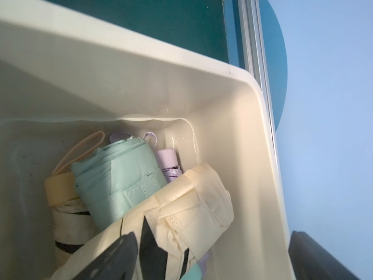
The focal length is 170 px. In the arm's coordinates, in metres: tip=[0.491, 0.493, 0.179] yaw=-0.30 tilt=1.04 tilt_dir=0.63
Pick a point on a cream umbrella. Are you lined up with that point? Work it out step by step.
Cream umbrella: pixel (190, 204)
Going straight down, the gripper lands at: (180, 240)
Offset right in the image ≈ 0.007 m
Offset up in the image ≈ 0.021 m
Image right, in the arm's axes = (cos(yaw), sin(yaw)) = (cos(-0.30), sin(-0.30)) = (0.955, -0.296)
Image up, in the arm's axes = (-sin(yaw), cos(yaw)) = (0.296, 0.955)
Move = offset right × image right + offset up × image up = 0.007 × (0.955, -0.296) + 0.021 × (0.296, 0.955) = (0.013, 0.018) m
New position = tip + move = (0.491, 0.493) + (0.013, 0.018) = (0.504, 0.511) m
Length of the move = √(0.013² + 0.018²) = 0.022 m
Lined up (within 0.02 m)? 0.022 ≥ 0.02, so no
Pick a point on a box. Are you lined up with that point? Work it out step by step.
Box: pixel (232, 120)
Going straight down, the gripper lands at: (180, 240)
Offset right in the image ≈ 0.061 m
Offset up in the image ≈ 0.103 m
Image right, in the arm's axes = (cos(yaw), sin(yaw)) = (cos(-0.30), sin(-0.30)) = (0.955, -0.296)
Image up, in the arm's axes = (-sin(yaw), cos(yaw)) = (0.296, 0.955)
Move = offset right × image right + offset up × image up = 0.061 × (0.955, -0.296) + 0.103 × (0.296, 0.955) = (0.089, 0.080) m
New position = tip + move = (0.491, 0.493) + (0.089, 0.080) = (0.580, 0.573) m
Length of the move = √(0.089² + 0.080²) = 0.120 m
Lined up (within 0.02 m)? 0.120 ≥ 0.02, so no
